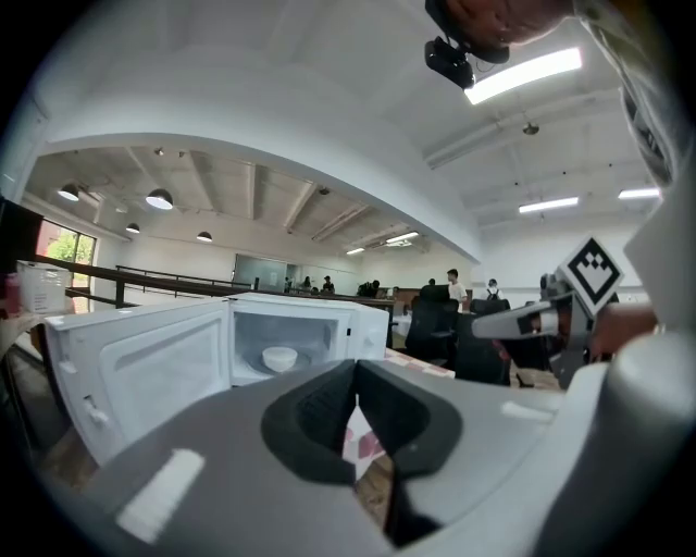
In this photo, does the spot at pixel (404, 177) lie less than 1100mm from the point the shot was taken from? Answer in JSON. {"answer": false}
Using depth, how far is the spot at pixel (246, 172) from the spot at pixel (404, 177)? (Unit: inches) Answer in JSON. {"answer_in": 143.3}
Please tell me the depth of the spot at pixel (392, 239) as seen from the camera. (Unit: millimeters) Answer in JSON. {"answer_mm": 5158}
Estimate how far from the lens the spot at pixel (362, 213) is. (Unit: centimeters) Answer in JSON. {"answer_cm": 445.9}
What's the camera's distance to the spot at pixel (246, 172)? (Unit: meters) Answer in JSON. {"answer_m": 3.189}
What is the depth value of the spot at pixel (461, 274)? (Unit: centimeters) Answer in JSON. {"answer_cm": 442.1}
